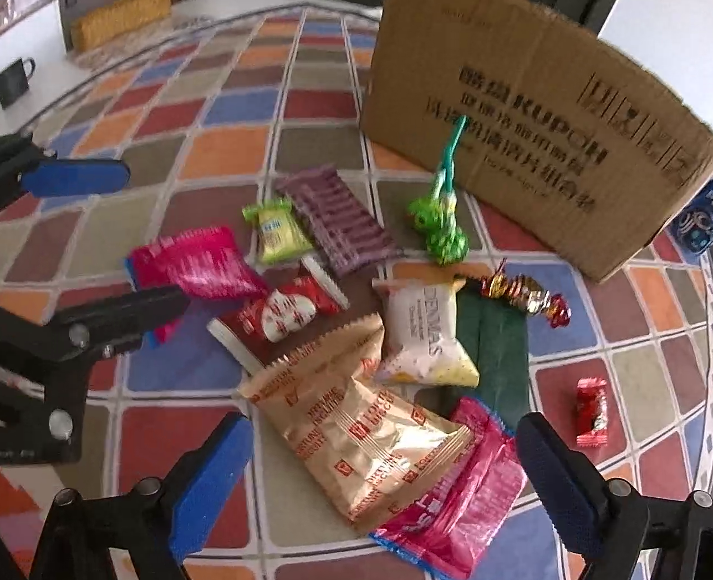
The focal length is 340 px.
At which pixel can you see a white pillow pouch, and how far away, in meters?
(423, 332), 0.148 meters

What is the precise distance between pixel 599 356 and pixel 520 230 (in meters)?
0.108

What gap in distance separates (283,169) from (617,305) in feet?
0.904

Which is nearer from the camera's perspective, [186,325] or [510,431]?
[510,431]

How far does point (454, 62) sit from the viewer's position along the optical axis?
0.564 feet

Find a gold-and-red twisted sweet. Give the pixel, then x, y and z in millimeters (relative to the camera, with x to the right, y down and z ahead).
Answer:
(523, 291), at (89, 0, 168)

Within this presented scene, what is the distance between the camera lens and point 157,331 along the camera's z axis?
141mm

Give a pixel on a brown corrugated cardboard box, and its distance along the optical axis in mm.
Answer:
[534, 116], 165 mm

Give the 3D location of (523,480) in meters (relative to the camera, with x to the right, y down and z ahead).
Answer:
(0.075, 0.086, 0.125)

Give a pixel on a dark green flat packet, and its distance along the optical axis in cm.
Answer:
[498,354], 16.5 cm

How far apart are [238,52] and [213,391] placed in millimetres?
442

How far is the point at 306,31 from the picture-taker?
0.433 metres

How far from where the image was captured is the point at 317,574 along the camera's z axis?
0.109 meters

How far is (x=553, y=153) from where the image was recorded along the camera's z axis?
0.569 ft

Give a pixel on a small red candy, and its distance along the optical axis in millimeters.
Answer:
(592, 410), 148 millimeters

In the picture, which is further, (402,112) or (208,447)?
(402,112)

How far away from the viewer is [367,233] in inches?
7.84

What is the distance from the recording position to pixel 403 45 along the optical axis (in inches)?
7.12

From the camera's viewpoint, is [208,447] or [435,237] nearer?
[208,447]

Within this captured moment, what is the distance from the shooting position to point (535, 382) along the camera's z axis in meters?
0.170

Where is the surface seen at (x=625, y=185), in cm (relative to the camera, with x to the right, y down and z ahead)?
(15.9, -6.7, 15.1)

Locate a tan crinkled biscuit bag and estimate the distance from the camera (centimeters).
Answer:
(357, 427), 11.7 centimeters

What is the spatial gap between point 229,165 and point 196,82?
7.44 inches
